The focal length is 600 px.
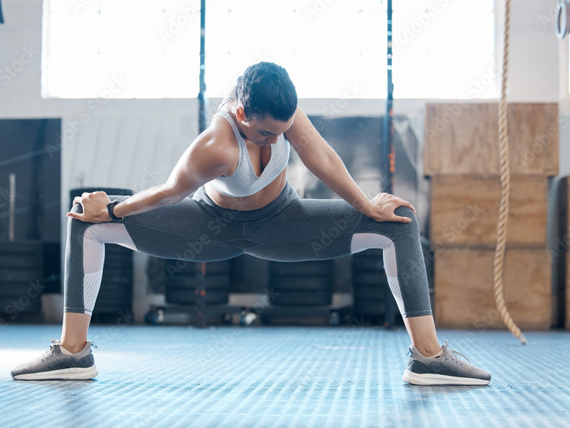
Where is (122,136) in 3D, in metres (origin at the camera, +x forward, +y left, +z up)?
(5.27, 1.45, 0.69)

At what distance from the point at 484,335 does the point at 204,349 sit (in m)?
2.05

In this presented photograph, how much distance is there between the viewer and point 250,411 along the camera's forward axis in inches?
59.8

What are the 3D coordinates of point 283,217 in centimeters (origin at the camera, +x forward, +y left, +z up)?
(195, 1, -1)

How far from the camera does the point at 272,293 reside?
4800 millimetres

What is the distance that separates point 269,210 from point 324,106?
3467 mm

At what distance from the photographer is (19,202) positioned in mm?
5186

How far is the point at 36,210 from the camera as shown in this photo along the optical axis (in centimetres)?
517

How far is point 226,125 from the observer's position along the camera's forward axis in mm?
1698

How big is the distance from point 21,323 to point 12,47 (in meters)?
2.47

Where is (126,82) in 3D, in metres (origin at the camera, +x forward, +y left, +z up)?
(5.46, 1.46, 1.21)

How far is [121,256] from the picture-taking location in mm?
4727

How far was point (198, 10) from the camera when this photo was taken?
5.46m

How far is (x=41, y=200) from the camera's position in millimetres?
5182

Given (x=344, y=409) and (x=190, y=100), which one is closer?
(x=344, y=409)

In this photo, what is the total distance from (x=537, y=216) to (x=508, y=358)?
216cm

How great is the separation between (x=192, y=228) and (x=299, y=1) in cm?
409

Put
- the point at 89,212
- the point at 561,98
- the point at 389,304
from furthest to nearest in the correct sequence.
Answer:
the point at 561,98 → the point at 389,304 → the point at 89,212

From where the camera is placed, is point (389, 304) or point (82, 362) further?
point (389, 304)

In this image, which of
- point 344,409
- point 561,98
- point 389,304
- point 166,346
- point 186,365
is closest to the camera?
point 344,409

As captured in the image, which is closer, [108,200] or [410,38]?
[108,200]

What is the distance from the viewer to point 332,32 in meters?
5.44

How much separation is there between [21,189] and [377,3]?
3.60m
